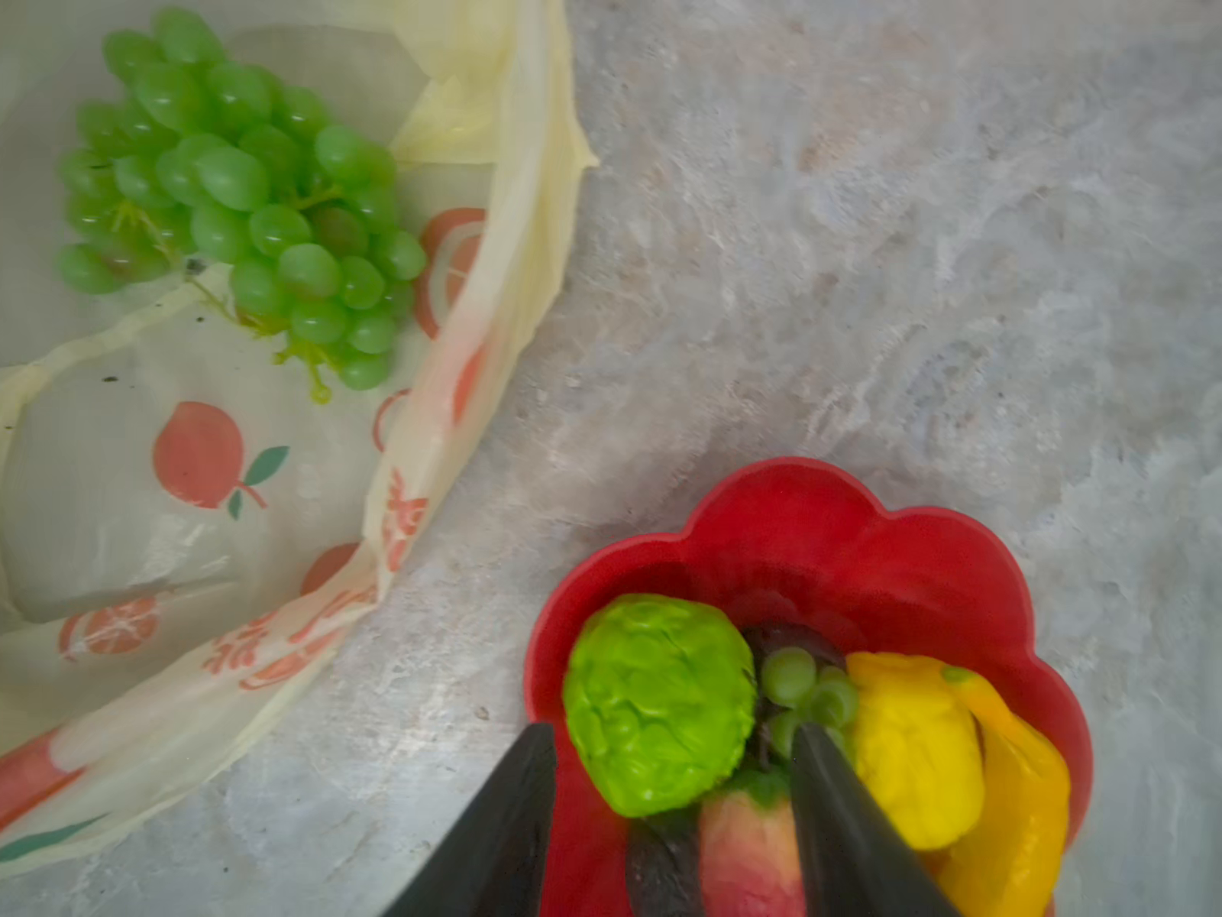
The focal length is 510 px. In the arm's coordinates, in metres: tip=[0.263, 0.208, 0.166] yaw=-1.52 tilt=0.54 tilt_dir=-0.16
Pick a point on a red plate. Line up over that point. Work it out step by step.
Red plate: pixel (790, 545)
Spot straight below the gripper: (650, 622)
Gap right in the picture ~ 0.068 m
Gap up in the picture ~ 0.023 m
Picture right, in the arm's axes = (cos(yaw), sin(yaw)) = (cos(-1.52), sin(-1.52)) = (0.051, -0.999)
Picture up, in the arm's axes = (-sin(yaw), cos(yaw)) = (0.999, 0.051)
Move = gap right * picture right + gap up * picture up = 0.068 * (0.051, -0.999) + 0.023 * (0.999, 0.051) = (0.026, -0.067) m
Goal = tip + move = (0.263, 0.208) + (0.026, -0.067) = (0.289, 0.141) m
Distance to move = sqrt(0.026**2 + (-0.067)**2) = 0.072 m
Lined up already (within 0.02 m)? 0.072 >= 0.02, so no
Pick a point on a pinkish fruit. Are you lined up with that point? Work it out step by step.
Pinkish fruit: pixel (749, 842)
Spot straight below the gripper: (650, 622)
Gap right in the picture ~ 0.035 m
Gap up in the picture ~ -0.068 m
Picture right, in the arm's axes = (cos(yaw), sin(yaw)) = (cos(-1.52), sin(-1.52)) = (0.051, -0.999)
Picture up, in the arm's axes = (-sin(yaw), cos(yaw)) = (0.999, 0.051)
Move = gap right * picture right + gap up * picture up = 0.035 * (0.051, -0.999) + (-0.068) * (0.999, 0.051) = (-0.066, -0.038) m
Goal = tip + move = (0.263, 0.208) + (-0.066, -0.038) = (0.197, 0.170) m
Distance to move = sqrt((-0.066)**2 + (-0.038)**2) = 0.076 m
Lined up (within 0.02 m)? 0.076 >= 0.02, so no
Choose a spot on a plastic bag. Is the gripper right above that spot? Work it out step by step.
Plastic bag: pixel (179, 581)
Spot straight below the gripper: (650, 622)
Gap right in the picture ~ -0.197 m
Gap up in the picture ~ 0.008 m
Picture right, in the arm's axes = (cos(yaw), sin(yaw)) = (cos(-1.52), sin(-1.52)) = (0.051, -0.999)
Picture up, in the arm's axes = (-sin(yaw), cos(yaw)) = (0.999, 0.051)
Move = gap right * picture right + gap up * picture up = -0.197 * (0.051, -0.999) + 0.008 * (0.999, 0.051) = (-0.002, 0.197) m
Goal = tip + move = (0.263, 0.208) + (-0.002, 0.197) = (0.261, 0.405) m
Distance to move = sqrt((-0.002)**2 + 0.197**2) = 0.197 m
Lined up (within 0.02 m)? 0.197 >= 0.02, so no
